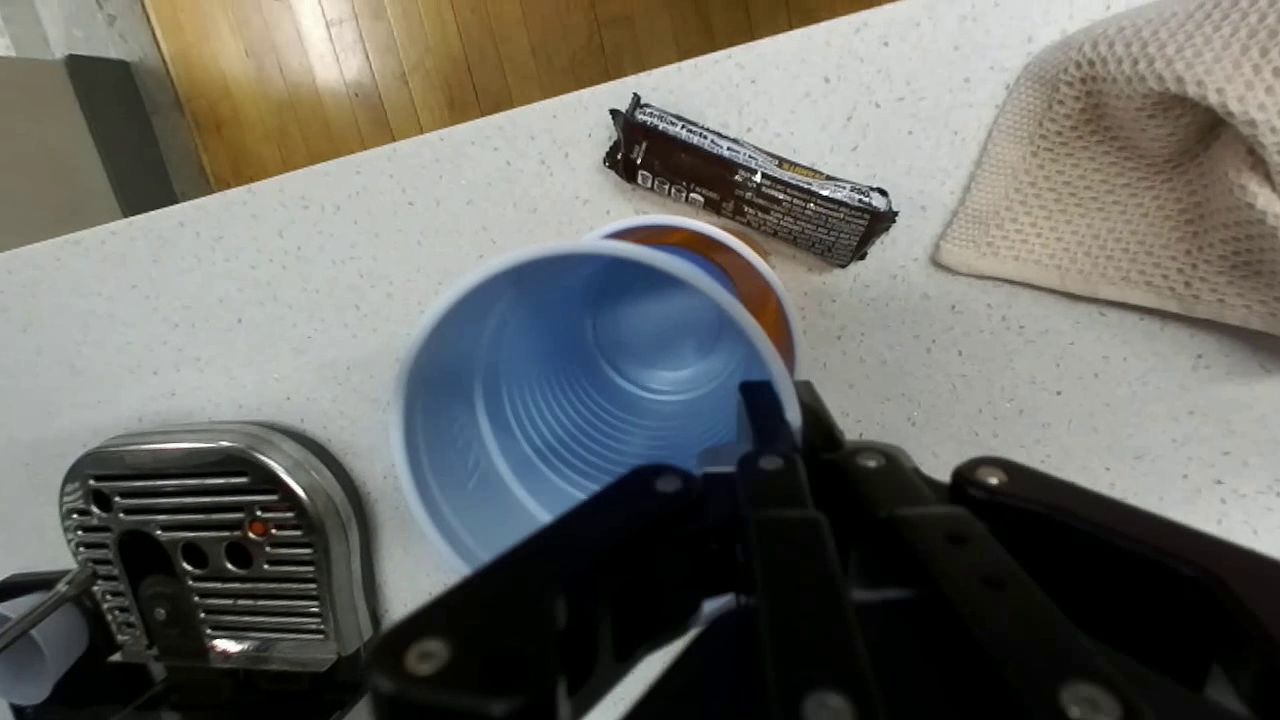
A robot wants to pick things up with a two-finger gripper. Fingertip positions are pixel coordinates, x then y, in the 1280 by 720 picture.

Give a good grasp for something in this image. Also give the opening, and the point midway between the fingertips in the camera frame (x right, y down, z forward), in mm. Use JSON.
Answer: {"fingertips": [[722, 238], [768, 121]], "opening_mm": 54, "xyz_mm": [44, -79, 325]}

